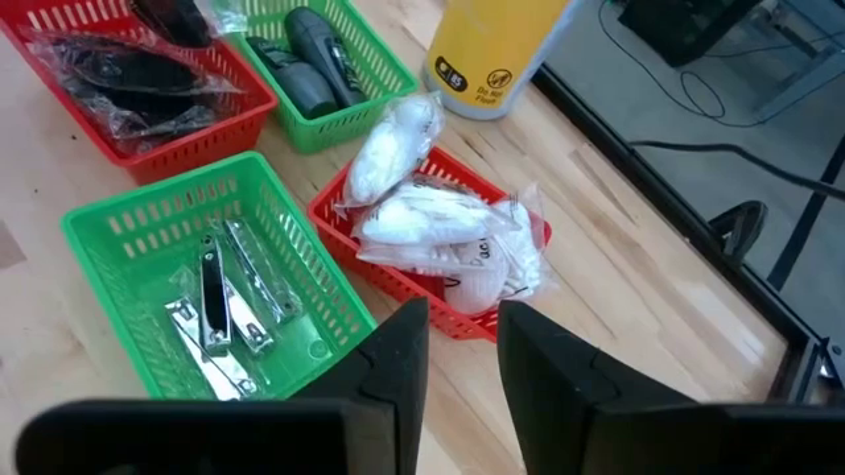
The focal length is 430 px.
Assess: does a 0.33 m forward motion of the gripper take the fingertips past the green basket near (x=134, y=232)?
Yep
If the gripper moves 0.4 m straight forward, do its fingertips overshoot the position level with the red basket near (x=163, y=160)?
Yep
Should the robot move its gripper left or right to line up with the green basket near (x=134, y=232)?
Left
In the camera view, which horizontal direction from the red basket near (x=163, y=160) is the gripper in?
Right
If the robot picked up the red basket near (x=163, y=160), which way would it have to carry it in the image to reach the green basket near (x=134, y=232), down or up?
Down
